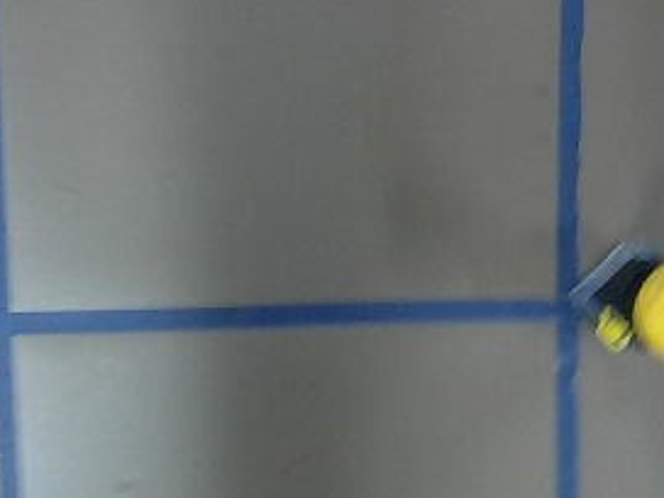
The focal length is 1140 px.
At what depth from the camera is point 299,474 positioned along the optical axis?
48.7 centimetres

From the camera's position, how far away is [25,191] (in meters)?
0.465

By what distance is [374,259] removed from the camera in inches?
19.00

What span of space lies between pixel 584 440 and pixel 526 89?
0.496 ft

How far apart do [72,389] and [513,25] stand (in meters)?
0.237

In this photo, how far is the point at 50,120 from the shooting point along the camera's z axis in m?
0.463

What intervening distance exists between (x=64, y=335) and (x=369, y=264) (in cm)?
13.1

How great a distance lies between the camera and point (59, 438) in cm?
47.4

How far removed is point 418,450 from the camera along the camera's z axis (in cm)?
49.1

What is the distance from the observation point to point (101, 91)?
46.5 cm

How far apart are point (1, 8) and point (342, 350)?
0.199 metres

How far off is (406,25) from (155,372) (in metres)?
0.177

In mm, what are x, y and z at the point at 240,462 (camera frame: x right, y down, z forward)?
(-39, 91, 483)

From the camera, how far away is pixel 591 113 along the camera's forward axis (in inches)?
19.21

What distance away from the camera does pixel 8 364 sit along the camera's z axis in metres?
0.469

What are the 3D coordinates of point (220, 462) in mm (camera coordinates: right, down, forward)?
(-47, 91, 483)

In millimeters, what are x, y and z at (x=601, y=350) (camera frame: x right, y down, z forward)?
(114, 43, 496)
